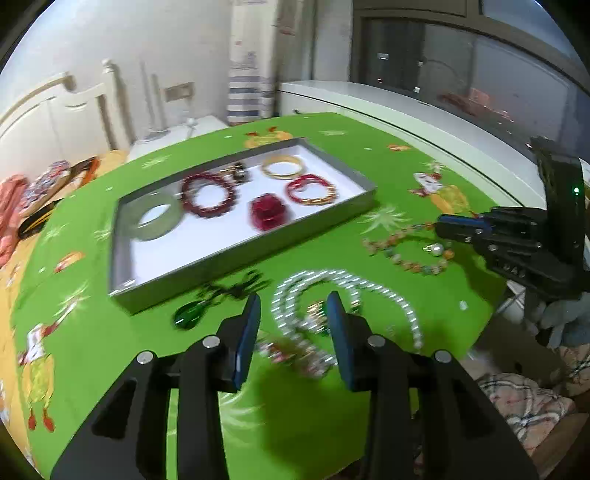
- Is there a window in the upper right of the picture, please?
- Yes, there is.
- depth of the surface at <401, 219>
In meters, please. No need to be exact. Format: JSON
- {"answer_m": 0.25}
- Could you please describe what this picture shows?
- A table with a bright green patterned cloth holds a tray and an assortment of bracelets and necklaces, with black gripper jaws in the foreground and another gripper at the right, in a room with a bed behind.
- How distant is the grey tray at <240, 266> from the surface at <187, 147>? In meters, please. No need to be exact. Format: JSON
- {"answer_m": 0.35}
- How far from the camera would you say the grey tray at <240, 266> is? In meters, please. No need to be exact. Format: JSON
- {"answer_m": 0.20}
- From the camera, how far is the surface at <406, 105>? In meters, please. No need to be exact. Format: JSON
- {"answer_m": 0.52}
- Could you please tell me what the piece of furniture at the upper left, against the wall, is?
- A bed with a white headboard
